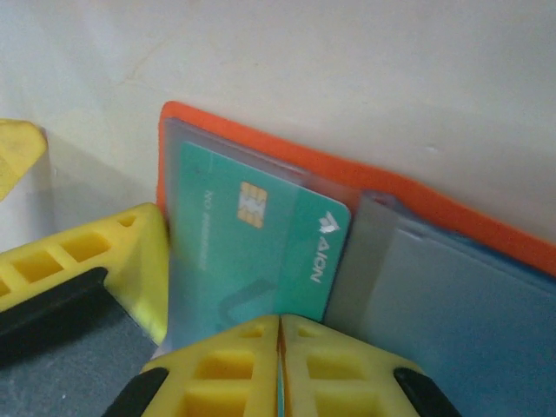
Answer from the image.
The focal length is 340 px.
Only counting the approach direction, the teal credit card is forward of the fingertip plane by 1.0 cm.
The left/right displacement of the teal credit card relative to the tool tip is 0.7 cm left.
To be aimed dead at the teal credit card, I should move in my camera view up.
